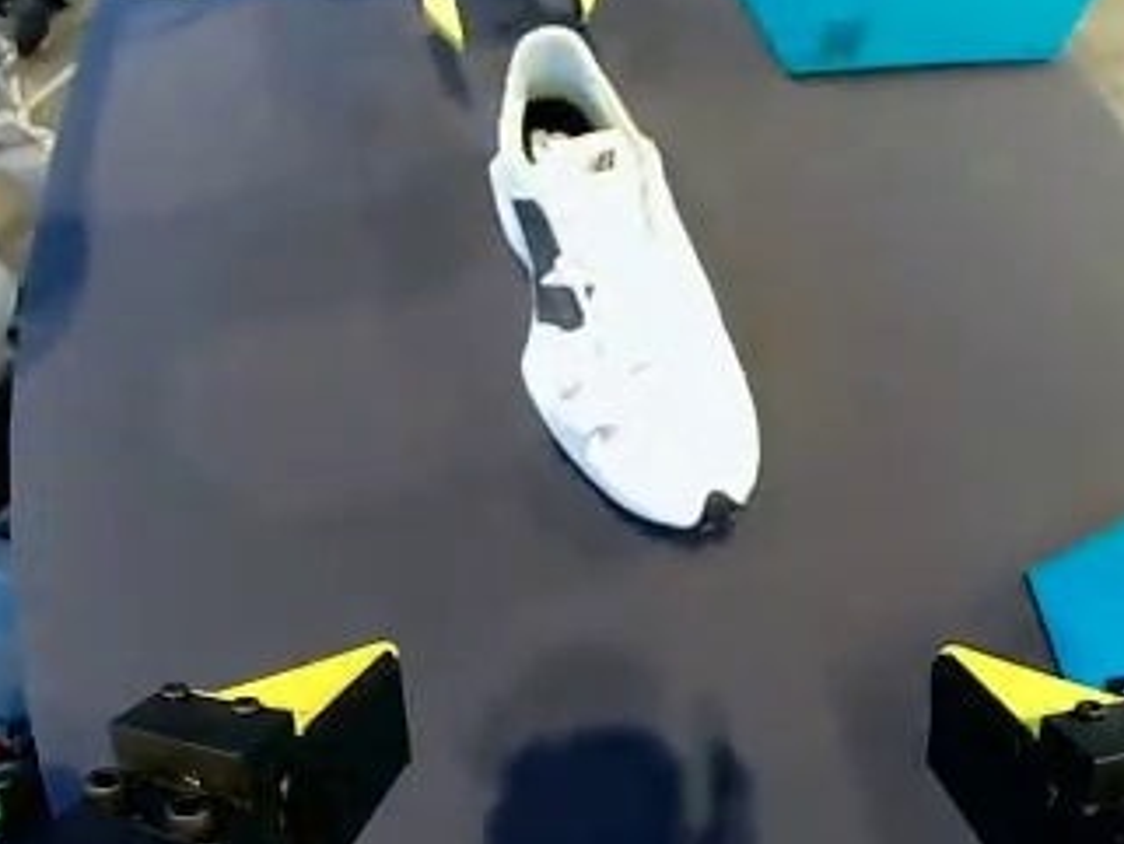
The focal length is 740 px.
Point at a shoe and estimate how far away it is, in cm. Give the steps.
Position in the image: (635, 379)
Endpoints: (532, 316), (696, 253)
Span in pixels = √((696 - 532)² + (316 - 253)²) = 176 px
Physical span ≈ 9.3 cm
Depth = focal length × physical span / span in pixels = 740 × 9.3 / 176 = 39.1 cm
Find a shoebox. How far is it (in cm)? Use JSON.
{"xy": [845, 1], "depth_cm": 47.7}
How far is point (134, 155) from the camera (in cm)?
46.8
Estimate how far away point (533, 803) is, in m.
0.340
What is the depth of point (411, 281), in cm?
44.6
